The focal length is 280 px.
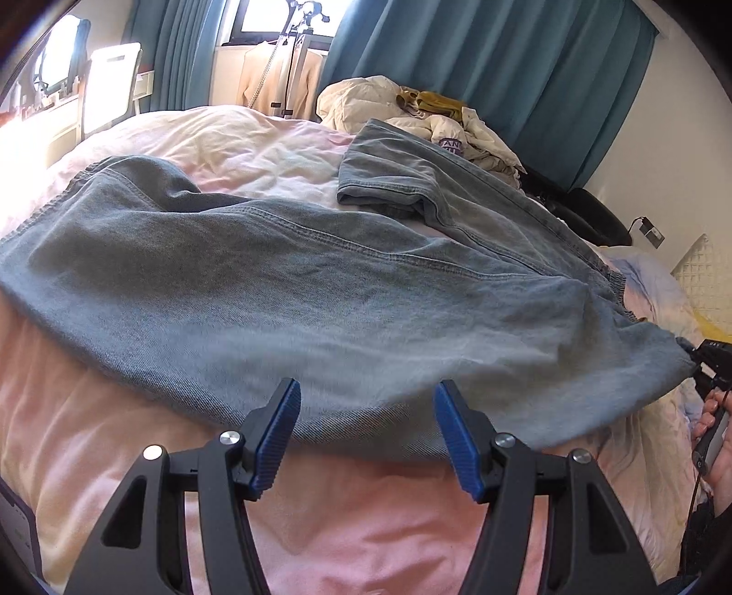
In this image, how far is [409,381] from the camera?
6.65 inches

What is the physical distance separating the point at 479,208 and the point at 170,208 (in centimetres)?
41.7

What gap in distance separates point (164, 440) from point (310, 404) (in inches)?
3.56

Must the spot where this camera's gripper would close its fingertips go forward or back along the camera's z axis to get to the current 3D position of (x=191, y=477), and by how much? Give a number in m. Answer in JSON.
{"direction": "back", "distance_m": 0.070}

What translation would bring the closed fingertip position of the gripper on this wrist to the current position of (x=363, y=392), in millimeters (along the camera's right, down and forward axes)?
(-1, 12, 29)

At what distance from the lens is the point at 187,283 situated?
0.554 feet

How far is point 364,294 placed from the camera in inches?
8.78

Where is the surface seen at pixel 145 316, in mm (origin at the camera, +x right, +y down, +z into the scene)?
(-142, 3, 141)

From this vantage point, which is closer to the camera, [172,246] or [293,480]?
[293,480]

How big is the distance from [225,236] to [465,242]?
0.980 ft

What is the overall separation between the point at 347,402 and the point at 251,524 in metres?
0.090

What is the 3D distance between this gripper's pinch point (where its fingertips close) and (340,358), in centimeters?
4.7

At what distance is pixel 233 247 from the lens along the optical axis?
19.5 cm

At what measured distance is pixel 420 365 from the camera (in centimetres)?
18.4

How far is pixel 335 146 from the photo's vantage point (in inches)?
16.12

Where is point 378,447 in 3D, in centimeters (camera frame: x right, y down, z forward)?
(0.8, 7.7, 14.7)

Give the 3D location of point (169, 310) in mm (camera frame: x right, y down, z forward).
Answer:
(-129, -1, 153)

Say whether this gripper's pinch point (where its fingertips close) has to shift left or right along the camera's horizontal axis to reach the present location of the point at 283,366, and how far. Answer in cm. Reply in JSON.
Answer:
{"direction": "left", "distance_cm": 4.8}

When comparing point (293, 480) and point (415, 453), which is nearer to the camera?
point (293, 480)

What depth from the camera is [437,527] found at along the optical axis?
0.437 ft

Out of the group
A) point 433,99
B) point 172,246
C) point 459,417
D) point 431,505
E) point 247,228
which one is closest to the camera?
point 459,417

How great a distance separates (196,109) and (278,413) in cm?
58.8

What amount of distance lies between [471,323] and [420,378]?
0.092m

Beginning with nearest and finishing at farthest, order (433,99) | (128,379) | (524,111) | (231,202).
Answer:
(128,379) < (231,202) < (433,99) < (524,111)

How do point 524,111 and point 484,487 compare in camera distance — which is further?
point 524,111

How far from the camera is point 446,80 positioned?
39.76 inches

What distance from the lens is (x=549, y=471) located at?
6.1 cm
